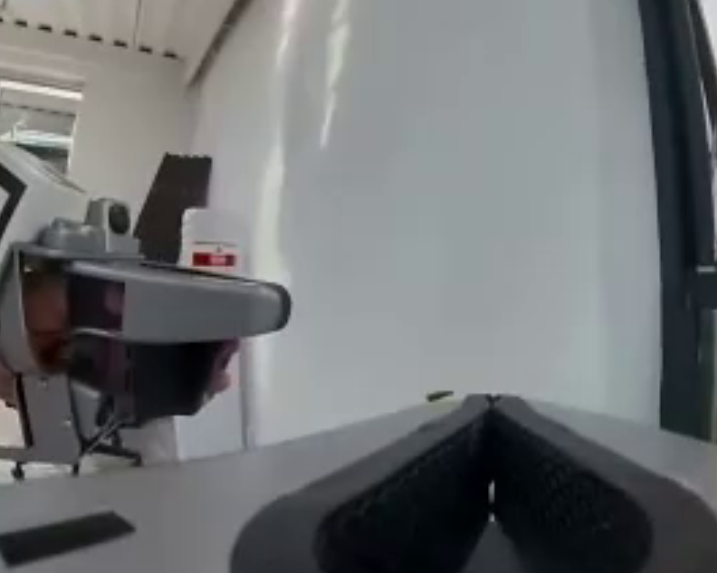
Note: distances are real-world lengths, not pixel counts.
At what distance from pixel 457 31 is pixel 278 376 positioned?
4.161 ft

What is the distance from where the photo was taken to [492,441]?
10.3cm

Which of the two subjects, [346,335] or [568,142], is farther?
[346,335]

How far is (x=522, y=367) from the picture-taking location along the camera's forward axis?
59.2 cm

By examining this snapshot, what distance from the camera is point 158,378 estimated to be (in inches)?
9.31

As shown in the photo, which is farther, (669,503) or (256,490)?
(256,490)

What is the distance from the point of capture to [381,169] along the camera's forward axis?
3.008 feet

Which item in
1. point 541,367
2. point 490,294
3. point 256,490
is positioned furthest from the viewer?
point 490,294

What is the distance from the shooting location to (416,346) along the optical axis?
0.827m

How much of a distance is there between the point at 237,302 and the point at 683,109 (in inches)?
30.15

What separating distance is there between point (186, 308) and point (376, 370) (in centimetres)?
78.9

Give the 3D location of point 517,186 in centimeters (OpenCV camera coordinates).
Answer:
(23.8, -15.0, 57.8)

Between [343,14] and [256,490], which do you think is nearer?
[256,490]

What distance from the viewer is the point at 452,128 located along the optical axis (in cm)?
70.7

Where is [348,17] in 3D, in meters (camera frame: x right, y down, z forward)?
(-0.070, -0.792, 1.091)

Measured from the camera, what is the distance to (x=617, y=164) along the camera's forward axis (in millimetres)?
478

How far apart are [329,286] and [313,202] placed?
0.274m

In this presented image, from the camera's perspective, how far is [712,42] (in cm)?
50.3

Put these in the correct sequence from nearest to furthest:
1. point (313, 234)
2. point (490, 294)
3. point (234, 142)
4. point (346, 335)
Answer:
point (490, 294) < point (346, 335) < point (313, 234) < point (234, 142)

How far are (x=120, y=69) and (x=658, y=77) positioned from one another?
4.238 m

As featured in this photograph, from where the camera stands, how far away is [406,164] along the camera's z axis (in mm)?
836

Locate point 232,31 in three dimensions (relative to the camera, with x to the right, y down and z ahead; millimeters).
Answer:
(-985, -1715, 2615)

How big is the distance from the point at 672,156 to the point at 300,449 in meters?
0.743
